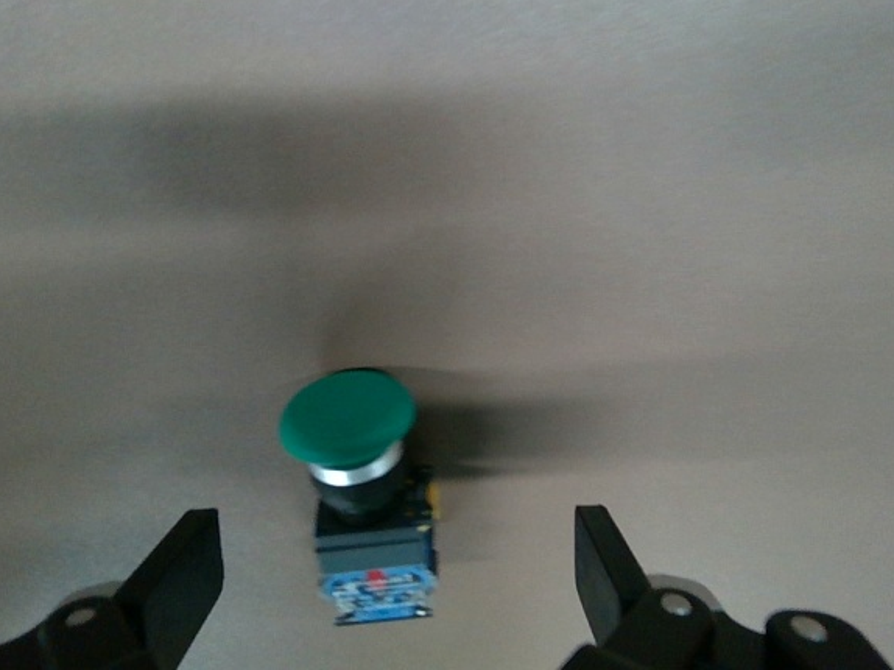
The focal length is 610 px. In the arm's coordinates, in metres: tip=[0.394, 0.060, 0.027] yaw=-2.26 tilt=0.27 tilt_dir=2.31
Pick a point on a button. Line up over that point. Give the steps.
Button: at (352, 499)
Going straight down, the gripper lands at: (400, 486)
Gap right in the image ≈ -0.013 m
Gap up in the image ≈ 0.000 m
Image right, in the arm's axes = (cos(yaw), sin(yaw)) = (cos(-2.26), sin(-2.26)) = (-0.636, -0.772)
Image up, in the arm's axes = (-sin(yaw), cos(yaw)) = (0.772, -0.636)
Move = gap right · image right + gap up · image up = -0.013 · (-0.636, -0.772) + 0.000 · (0.772, -0.636) = (0.008, 0.010) m
Goal = tip + move = (0.394, 0.060) + (0.008, 0.010) = (0.402, 0.070) m
Distance to move = √(0.008² + 0.010²) = 0.013 m
Lined up before the move (within 0.02 m)? 0.013 < 0.02, so yes
